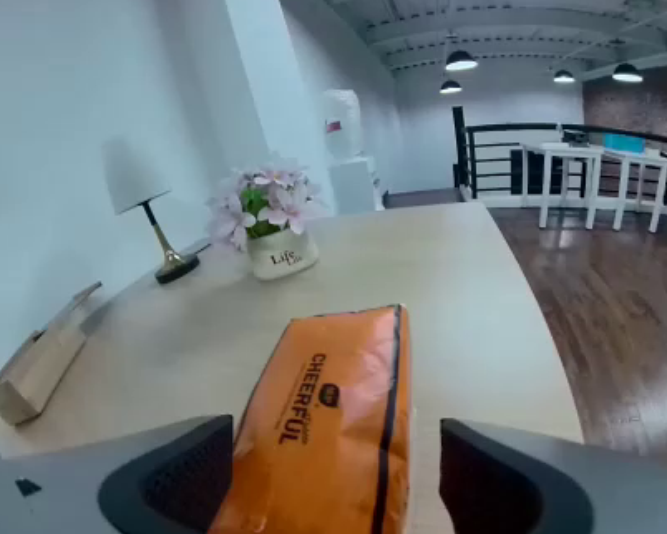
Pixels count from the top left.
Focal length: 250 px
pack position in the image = x=316, y=428
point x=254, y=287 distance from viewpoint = 413 mm.
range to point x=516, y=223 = 2196 mm.
